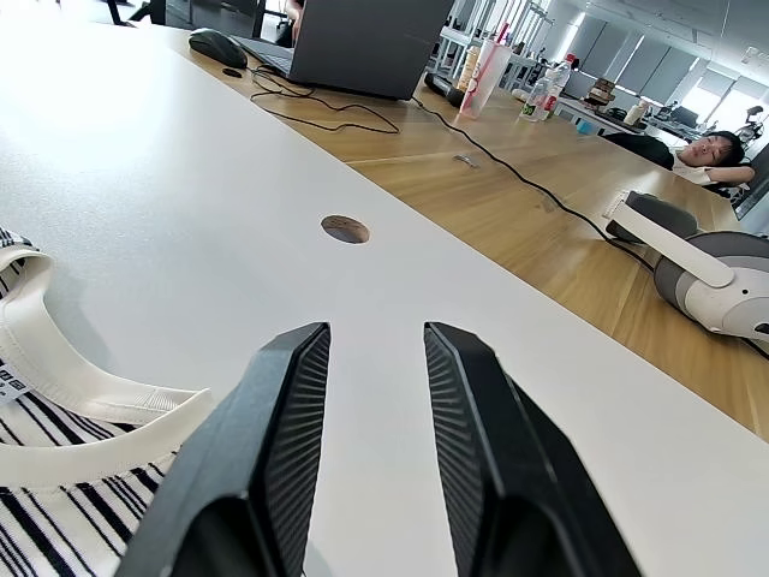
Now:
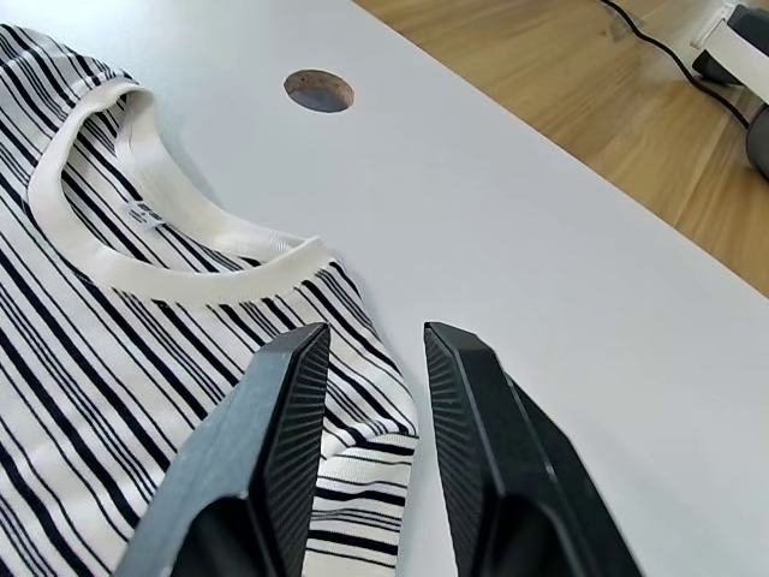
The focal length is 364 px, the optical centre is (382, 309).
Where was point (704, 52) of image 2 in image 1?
[612, 221]
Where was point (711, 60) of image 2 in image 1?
[619, 226]
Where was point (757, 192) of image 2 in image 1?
[670, 316]
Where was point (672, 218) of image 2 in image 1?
[608, 331]
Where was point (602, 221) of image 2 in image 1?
[557, 329]
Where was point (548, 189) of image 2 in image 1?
[514, 304]
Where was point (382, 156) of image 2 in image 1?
[392, 274]
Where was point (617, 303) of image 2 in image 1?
[578, 387]
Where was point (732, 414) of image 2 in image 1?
[684, 477]
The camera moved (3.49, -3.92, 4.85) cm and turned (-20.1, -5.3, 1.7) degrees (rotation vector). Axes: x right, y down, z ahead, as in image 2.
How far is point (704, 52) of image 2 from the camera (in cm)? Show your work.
Same point in image 1: (612, 221)
Lens distortion: too large to triangulate
Depth by eye ≈ 39.7 cm
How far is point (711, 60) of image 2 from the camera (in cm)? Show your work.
Same point in image 1: (619, 226)
Lens distortion: too large to triangulate
Depth by eye ≈ 40.2 cm
